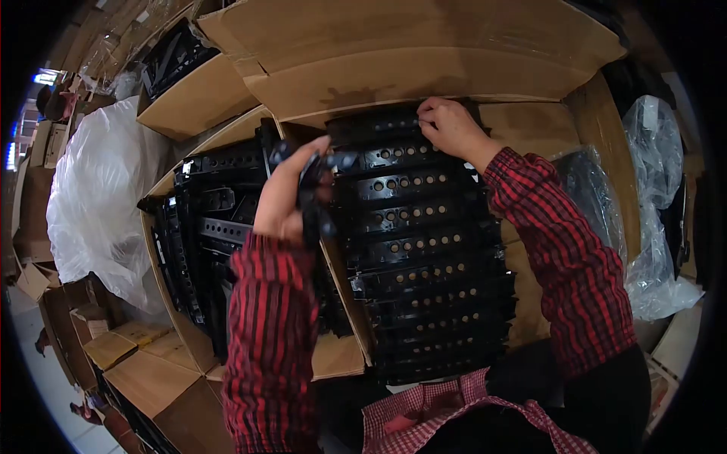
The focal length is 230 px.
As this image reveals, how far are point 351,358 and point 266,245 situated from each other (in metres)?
0.38

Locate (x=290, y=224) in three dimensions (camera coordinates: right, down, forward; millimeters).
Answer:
(-70, -8, 237)

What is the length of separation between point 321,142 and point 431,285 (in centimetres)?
29.3

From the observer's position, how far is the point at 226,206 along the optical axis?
47.8 cm

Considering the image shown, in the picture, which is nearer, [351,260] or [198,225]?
[351,260]

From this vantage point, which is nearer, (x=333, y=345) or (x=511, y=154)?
(x=511, y=154)

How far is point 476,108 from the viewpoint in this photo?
13.73 inches

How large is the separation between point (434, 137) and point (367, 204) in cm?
15.7

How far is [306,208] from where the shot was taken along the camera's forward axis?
237 mm

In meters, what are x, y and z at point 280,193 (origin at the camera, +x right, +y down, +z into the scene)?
(-0.081, -0.040, 0.230)

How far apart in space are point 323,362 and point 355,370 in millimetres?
84

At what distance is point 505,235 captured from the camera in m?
0.36

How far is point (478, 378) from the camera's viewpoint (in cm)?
36.3

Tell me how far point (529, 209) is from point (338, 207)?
0.971 feet

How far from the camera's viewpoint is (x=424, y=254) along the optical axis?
388 millimetres

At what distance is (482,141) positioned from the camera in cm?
25.7

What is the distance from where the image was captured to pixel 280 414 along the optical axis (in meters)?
0.17

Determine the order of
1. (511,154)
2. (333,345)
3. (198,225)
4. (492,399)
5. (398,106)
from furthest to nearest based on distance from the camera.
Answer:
(333,345), (198,225), (398,106), (511,154), (492,399)

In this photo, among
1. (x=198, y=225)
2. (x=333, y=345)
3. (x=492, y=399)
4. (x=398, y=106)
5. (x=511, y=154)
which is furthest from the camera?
(x=333, y=345)

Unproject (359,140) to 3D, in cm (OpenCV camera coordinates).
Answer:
(0.3, -15.7, 38.2)

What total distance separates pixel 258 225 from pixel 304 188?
0.06 meters

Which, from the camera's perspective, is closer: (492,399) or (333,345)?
(492,399)

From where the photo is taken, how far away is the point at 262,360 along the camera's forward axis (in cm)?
20.2
